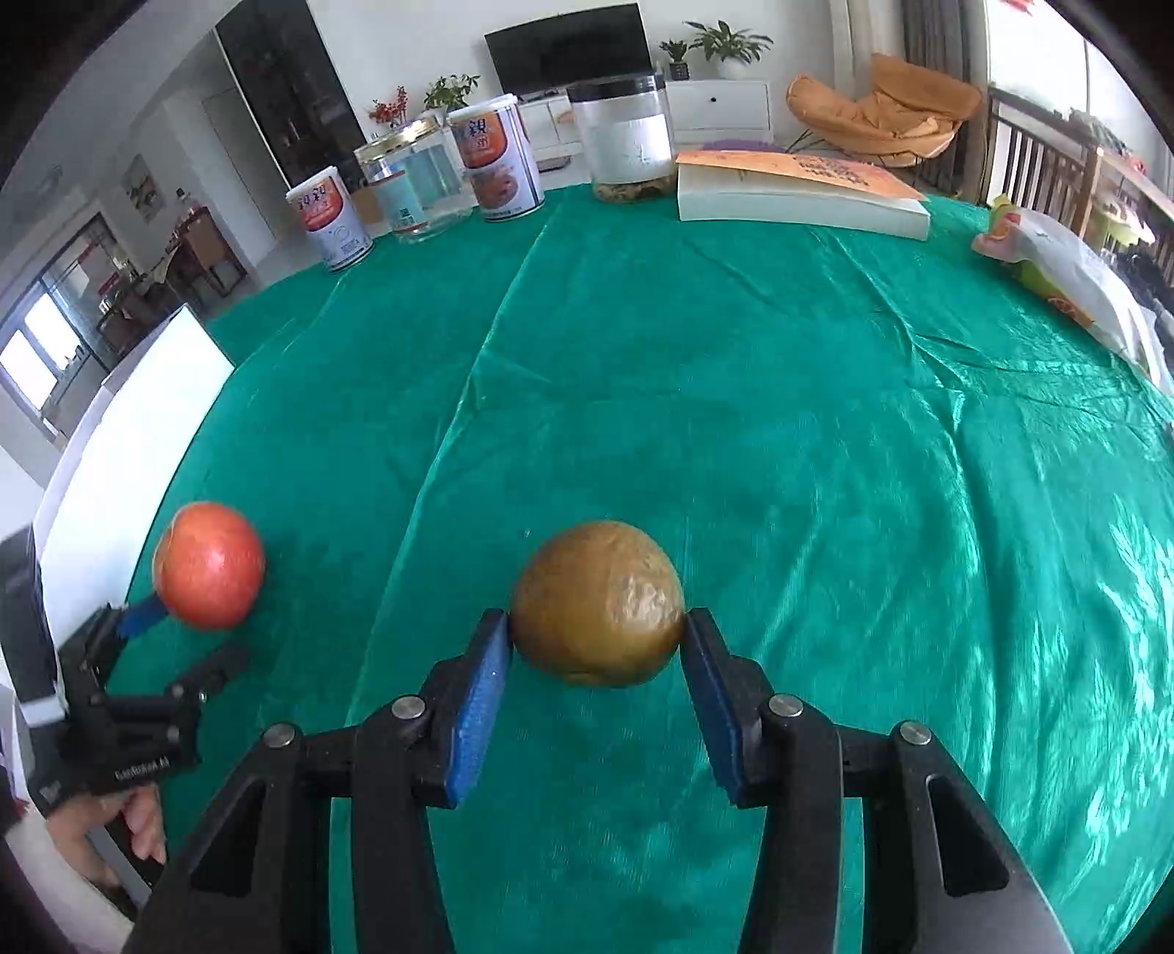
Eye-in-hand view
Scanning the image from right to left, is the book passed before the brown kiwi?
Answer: yes
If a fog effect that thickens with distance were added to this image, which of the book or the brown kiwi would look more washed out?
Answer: the book
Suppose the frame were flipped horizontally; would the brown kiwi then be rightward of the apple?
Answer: no
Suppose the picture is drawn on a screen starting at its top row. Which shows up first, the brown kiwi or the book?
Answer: the book
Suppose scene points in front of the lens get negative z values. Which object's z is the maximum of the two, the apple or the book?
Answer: the apple
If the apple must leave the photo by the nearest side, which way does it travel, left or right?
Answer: left
